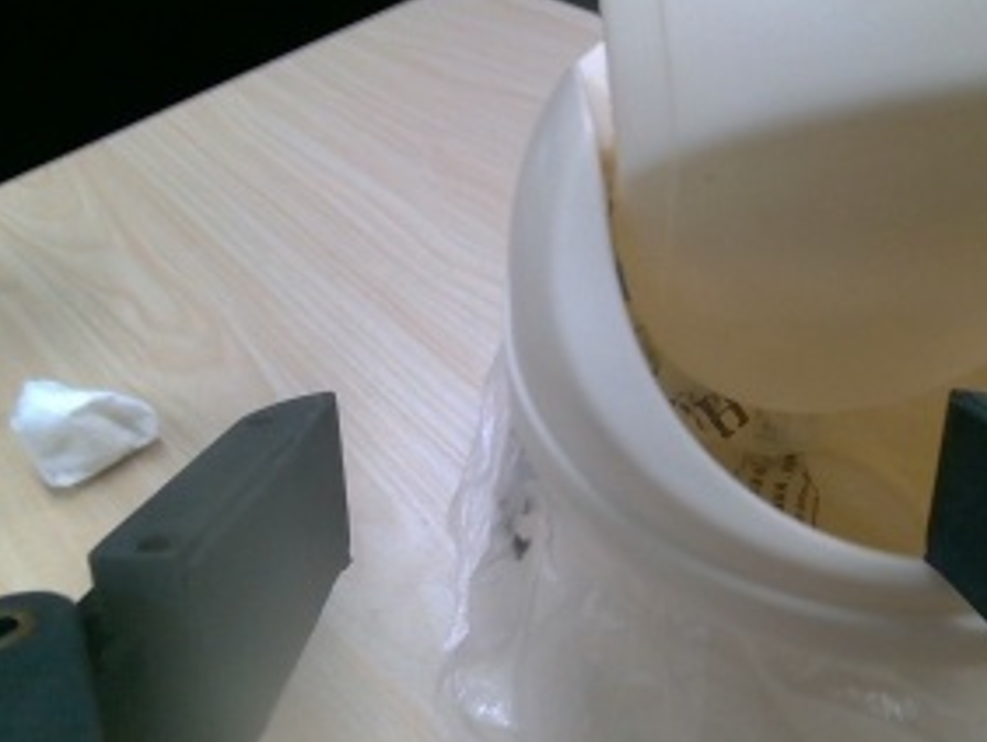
- Assuming grippers parked at each side edge of the image and the closer one picks things up, will the right gripper pick up the cream lid?
- Yes
- If a pan meant to centre the white bowl at x=670, y=474 went the right way but far too far, which edge of the view would the white bowl at x=670, y=474 drift toward, right or left?
- Left
- Stitching this image onto the right end of a panorama, would the cream lid sit nearer the stitch line than the far edge?
- No
